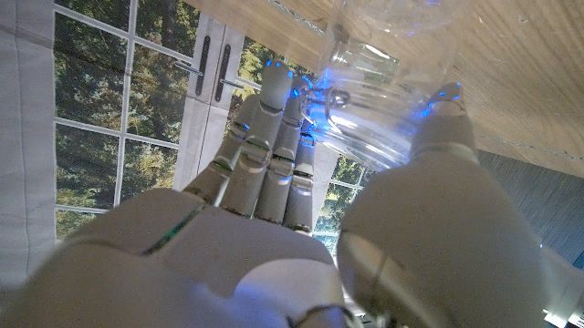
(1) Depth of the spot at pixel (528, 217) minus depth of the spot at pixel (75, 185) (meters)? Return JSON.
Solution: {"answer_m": 0.756}
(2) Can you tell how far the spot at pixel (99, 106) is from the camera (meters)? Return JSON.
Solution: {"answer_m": 0.454}
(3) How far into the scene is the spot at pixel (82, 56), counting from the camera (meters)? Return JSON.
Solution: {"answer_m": 0.419}
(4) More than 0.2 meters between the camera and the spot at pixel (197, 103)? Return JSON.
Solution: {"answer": true}
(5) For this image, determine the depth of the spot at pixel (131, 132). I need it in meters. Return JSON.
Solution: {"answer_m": 0.492}
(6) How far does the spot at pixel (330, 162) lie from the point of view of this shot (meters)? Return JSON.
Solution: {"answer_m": 0.713}
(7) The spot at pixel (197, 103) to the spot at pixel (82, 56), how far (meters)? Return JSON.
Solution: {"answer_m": 0.220}
